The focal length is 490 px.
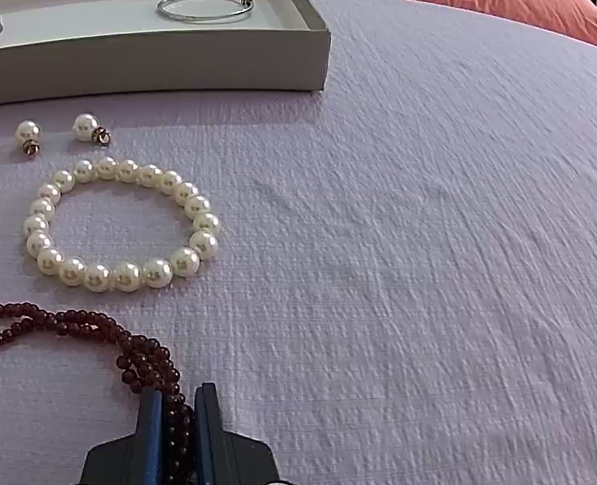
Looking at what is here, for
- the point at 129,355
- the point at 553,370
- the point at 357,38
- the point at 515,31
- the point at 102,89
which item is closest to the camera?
the point at 129,355

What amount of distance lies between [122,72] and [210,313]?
0.476ft

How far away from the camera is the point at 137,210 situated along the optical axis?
17.5 centimetres

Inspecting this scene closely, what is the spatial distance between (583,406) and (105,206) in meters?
0.187

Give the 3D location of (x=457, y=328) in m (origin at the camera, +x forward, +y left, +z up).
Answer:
(0.156, -0.054, -0.027)

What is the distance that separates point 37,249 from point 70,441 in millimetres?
71

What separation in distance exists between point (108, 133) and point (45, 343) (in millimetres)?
107

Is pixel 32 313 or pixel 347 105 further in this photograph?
pixel 347 105

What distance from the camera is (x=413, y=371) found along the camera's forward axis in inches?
5.58

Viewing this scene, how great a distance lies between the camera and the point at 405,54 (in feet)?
1.042

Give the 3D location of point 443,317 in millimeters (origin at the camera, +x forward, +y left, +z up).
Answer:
(158, -49, -24)

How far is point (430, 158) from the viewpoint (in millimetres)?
225

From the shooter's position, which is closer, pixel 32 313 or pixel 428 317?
pixel 32 313

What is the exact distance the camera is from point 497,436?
5.10 inches

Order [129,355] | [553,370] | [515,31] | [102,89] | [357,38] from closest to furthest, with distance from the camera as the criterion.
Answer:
[129,355]
[553,370]
[102,89]
[357,38]
[515,31]

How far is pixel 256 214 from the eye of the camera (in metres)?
0.181

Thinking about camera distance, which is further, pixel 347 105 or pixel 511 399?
pixel 347 105

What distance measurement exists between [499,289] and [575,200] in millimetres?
96

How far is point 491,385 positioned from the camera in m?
0.142

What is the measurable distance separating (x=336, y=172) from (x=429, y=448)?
0.390 ft

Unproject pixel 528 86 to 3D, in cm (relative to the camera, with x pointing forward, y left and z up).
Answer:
(32.2, -17.4, 11.3)

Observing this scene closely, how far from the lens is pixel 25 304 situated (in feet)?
0.443

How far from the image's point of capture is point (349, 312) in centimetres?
15.4
